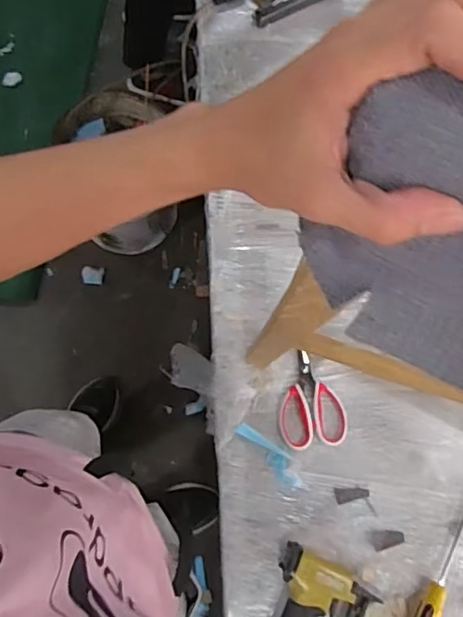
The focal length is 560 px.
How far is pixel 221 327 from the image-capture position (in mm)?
884

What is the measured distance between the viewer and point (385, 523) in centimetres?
82.2

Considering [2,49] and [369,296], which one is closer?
[369,296]

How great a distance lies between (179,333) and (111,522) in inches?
41.01

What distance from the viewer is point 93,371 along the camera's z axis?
4.712 feet

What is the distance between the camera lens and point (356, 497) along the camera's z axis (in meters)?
0.831

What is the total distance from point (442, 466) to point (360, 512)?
0.142m

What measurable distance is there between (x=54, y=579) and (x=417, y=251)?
0.237m

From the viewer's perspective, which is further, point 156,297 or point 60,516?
point 156,297

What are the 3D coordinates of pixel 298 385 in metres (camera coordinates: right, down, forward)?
(0.101, 0.117, 0.858)

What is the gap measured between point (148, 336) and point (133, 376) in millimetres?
110

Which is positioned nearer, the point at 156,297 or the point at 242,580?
the point at 242,580

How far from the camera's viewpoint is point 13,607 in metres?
0.234

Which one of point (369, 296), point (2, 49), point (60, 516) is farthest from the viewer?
point (2, 49)

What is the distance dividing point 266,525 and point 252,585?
82 millimetres

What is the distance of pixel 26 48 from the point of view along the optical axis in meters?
1.644

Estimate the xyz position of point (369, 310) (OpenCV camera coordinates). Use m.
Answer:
(0.063, 0.001, 0.258)

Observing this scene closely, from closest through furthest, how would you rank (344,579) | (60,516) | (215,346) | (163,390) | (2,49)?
(60,516)
(344,579)
(215,346)
(163,390)
(2,49)

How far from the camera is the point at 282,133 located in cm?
23.3

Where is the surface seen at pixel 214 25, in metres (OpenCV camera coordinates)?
(-0.032, -0.521, 1.009)

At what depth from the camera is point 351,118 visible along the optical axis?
0.221 metres

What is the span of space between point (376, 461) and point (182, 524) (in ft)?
2.105

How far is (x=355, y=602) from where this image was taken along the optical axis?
78.1cm
